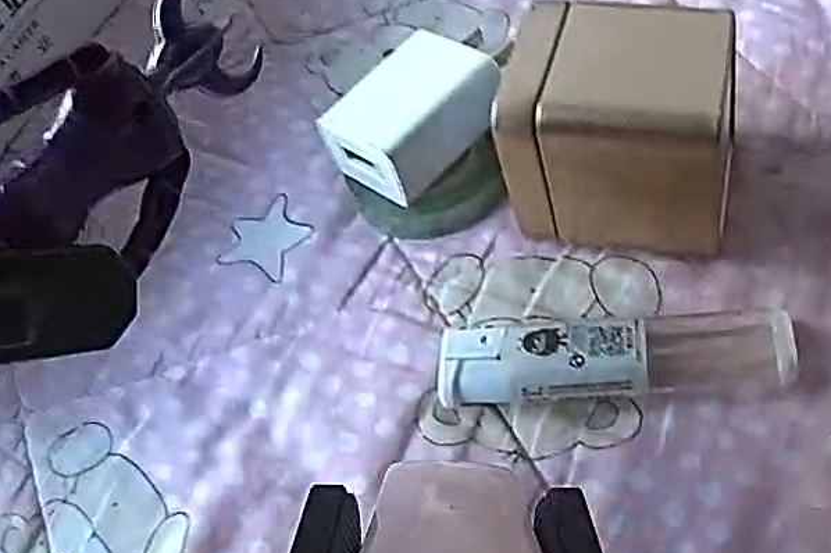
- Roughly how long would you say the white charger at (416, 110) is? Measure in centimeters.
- 4.9cm.
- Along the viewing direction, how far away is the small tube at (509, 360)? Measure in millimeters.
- 189mm.
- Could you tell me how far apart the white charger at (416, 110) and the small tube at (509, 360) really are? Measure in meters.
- 0.070m.
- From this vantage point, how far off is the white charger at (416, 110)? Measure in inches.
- 8.4in.
